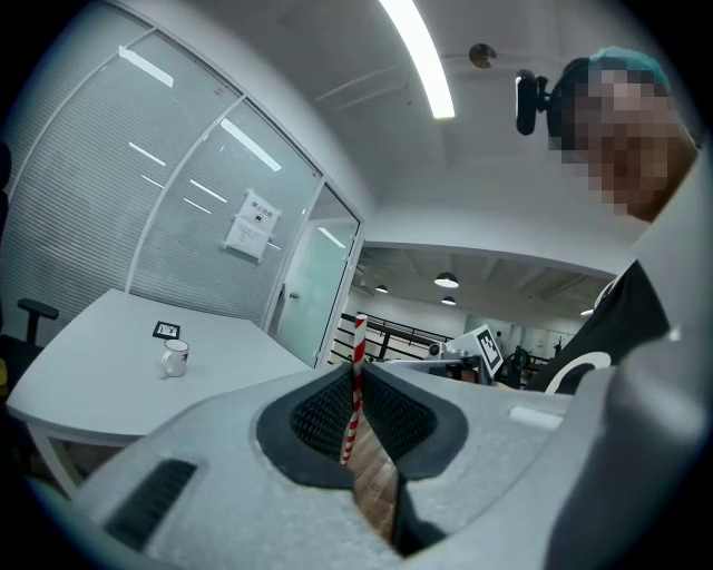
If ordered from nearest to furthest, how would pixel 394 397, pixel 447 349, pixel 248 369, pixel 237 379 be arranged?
pixel 394 397
pixel 447 349
pixel 237 379
pixel 248 369

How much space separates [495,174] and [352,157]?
84.06 inches

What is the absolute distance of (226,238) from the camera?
3.401 feet

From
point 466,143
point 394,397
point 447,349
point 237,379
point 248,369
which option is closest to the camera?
point 394,397

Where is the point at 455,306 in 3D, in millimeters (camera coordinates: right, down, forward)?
(3937, 952, 6183)

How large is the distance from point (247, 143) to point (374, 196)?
208.1 centimetres

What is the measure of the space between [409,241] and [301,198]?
1.472 metres

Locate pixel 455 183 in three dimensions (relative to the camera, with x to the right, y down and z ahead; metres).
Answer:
(1.489, -1.532, 2.126)

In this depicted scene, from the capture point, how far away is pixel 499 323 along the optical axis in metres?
5.501

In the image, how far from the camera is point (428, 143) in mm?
1926

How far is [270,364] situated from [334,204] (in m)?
1.948

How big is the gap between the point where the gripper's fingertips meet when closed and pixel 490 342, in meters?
0.230

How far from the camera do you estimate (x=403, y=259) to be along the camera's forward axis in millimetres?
5615

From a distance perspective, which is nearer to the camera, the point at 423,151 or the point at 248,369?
the point at 248,369

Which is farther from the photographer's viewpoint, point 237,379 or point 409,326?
point 409,326

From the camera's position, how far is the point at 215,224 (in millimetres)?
947

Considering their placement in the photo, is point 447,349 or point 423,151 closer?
point 447,349

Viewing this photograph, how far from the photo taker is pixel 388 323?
6767 mm

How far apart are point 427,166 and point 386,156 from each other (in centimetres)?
70.9

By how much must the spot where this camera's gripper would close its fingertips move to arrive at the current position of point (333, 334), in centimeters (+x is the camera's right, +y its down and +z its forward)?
(-34.5, 67.6, 219.1)

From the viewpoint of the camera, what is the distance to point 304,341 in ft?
6.650

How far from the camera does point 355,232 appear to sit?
2495mm

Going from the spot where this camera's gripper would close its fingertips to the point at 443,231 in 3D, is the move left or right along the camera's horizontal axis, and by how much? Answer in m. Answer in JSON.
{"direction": "right", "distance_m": 1.126}

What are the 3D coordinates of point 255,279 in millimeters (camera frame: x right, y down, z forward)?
(-868, -27, 1303)

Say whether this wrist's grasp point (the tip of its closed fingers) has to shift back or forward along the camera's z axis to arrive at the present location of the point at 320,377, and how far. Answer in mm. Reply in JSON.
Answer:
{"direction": "back", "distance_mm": 26}

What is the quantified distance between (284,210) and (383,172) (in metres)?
2.240

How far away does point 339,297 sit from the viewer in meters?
2.334
